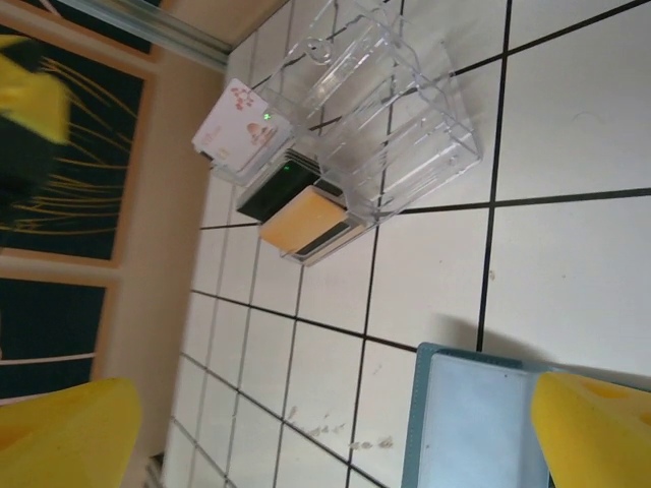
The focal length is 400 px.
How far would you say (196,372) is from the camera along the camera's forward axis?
0.57 m

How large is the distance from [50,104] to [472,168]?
277mm

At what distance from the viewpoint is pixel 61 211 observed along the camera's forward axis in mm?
600

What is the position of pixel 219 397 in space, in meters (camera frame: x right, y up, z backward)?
(-0.134, -0.188, -0.507)

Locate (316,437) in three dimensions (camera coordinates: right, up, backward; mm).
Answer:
(-7, -165, -348)

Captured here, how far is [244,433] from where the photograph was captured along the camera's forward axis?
17.45 inches

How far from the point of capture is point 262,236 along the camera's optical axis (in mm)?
367

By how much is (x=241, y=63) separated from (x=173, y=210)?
26.9 centimetres

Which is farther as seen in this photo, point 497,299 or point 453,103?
point 453,103

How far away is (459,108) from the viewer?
0.923 feet

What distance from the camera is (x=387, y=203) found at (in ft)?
1.05

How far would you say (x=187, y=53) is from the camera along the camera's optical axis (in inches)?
27.46

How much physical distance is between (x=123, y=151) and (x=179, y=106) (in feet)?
0.42

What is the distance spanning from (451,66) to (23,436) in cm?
31.4

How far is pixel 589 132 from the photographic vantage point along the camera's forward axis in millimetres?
211

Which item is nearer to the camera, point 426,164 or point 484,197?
point 484,197

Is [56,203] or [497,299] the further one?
[56,203]
